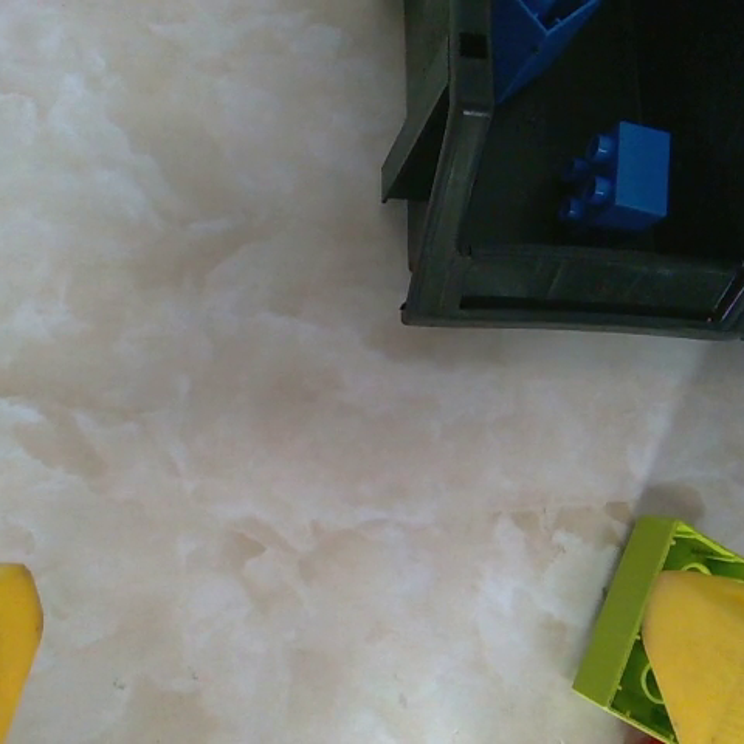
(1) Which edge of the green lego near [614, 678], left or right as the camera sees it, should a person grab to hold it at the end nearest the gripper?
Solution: left
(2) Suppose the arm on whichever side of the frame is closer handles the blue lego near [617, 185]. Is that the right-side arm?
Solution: yes
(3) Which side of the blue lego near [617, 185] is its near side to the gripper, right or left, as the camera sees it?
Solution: left
